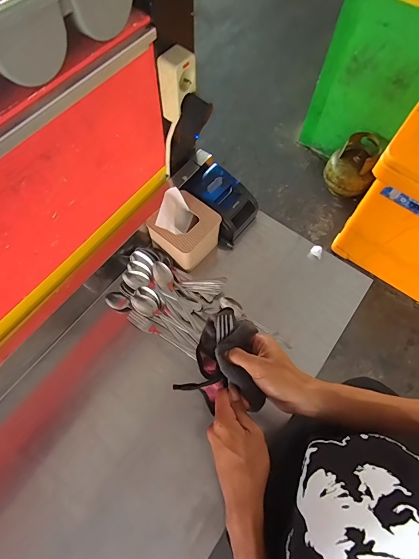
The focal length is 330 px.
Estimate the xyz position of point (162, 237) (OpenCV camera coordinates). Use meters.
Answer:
(-0.101, -0.089, 0.703)

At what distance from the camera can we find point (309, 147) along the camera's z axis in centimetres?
215.3

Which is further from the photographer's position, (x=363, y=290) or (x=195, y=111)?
(x=363, y=290)

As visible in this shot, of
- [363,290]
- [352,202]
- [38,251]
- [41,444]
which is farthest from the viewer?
[352,202]

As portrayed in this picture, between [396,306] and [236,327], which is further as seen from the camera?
[396,306]

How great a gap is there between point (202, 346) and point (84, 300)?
0.385 m

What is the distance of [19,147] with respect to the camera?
0.431 metres

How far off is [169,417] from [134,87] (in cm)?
59.5

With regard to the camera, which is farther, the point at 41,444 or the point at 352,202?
the point at 352,202

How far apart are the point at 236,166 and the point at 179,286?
147.5cm

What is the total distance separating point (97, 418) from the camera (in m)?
0.644

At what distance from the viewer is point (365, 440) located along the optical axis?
0.350 metres

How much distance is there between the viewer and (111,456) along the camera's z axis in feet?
2.043

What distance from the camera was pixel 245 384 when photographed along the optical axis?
42.3 centimetres

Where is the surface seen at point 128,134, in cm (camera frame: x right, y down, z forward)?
(-14.6, -26.2, 59.4)

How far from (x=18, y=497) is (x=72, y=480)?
0.315 ft

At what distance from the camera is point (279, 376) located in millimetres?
408

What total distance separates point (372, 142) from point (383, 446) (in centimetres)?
189.4

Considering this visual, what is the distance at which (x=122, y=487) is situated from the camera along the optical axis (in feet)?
1.985

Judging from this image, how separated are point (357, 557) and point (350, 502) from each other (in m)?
0.052

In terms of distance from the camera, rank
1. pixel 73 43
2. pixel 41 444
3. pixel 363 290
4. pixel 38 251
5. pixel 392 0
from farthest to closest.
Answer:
1. pixel 392 0
2. pixel 363 290
3. pixel 41 444
4. pixel 38 251
5. pixel 73 43

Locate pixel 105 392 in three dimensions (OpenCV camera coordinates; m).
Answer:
(-0.208, 0.225, 0.656)

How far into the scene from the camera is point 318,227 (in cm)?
184.5
